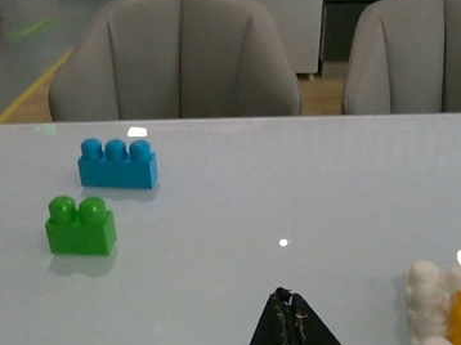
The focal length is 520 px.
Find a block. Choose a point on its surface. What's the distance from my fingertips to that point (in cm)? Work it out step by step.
Where the fingertips would meet: at (270, 292), depth: about 10.2 cm
Block: at (112, 166), depth: about 65.5 cm
Ahead = object depth - fingertip depth = 65.5 - 10.2 = 55.3 cm
Right of the fingertips: about -15.2 cm
Down from the fingertips: about -4.3 cm
Total distance = sqrt(ahead^2 + right^2 + down^2) = sqrt(55.3^2 + (-15.2)^2 + (-4.3)^2) = 57.5 cm
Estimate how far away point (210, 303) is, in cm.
47.9
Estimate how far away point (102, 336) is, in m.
0.443
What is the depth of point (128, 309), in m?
0.474
